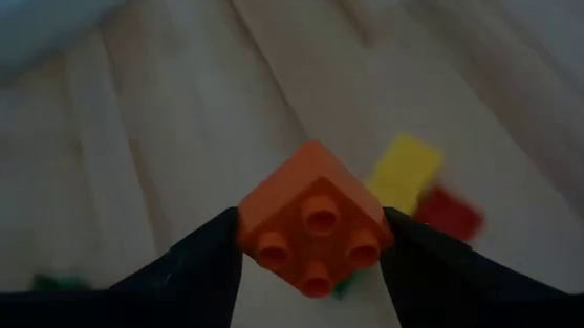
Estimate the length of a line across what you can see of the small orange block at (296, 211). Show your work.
True size ~ 3.4 cm
Edges: (265, 180), (355, 270)
Size in the image = sqrt((355 - 265)**2 + (270 - 180)**2) = 127 px
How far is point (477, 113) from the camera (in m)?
0.22
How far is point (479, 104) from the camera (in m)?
0.22
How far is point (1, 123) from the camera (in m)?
0.35
